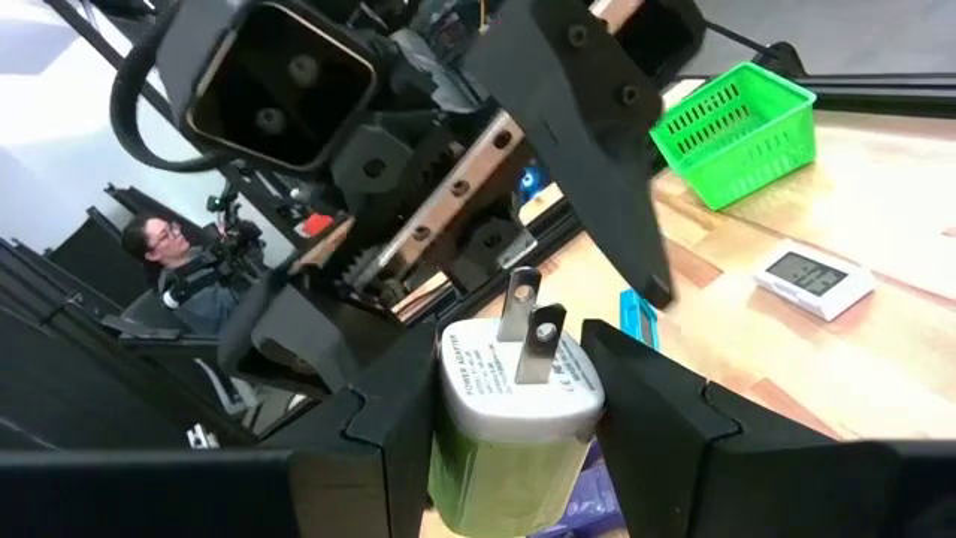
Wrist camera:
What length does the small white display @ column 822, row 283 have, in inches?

2.3 inches.

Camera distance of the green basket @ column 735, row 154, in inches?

15.7 inches.

